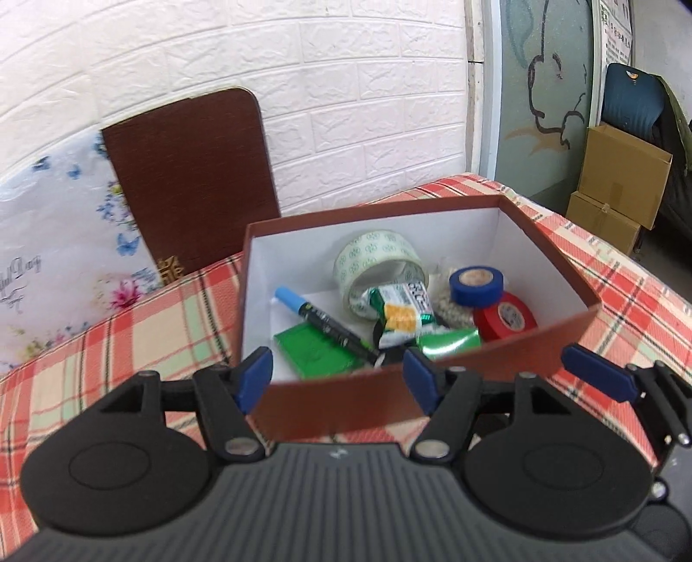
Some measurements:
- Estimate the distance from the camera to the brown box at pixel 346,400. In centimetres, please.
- approximately 19.7 centimeters
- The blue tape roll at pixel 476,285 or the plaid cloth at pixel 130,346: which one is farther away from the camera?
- the plaid cloth
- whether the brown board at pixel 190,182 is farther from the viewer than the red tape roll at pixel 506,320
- yes
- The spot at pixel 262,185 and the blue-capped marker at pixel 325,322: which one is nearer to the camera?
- the blue-capped marker at pixel 325,322
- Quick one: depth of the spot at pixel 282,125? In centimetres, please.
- approximately 43.5 centimeters
